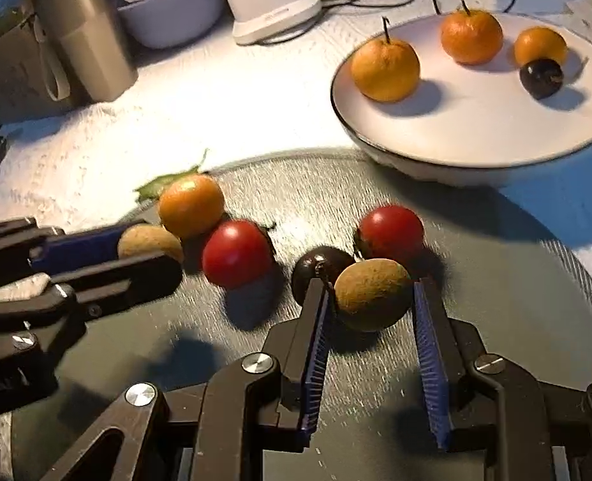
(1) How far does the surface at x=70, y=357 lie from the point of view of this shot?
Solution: ~19.7 cm
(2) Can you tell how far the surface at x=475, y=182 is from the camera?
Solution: ~15.8 cm
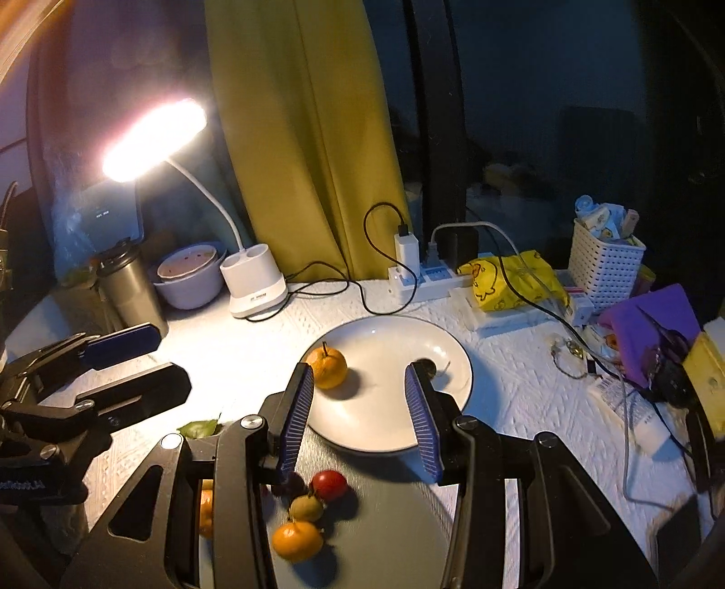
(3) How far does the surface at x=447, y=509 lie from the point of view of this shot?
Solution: ~16.6 cm
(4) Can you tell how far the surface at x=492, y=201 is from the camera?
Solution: ~45.0 cm
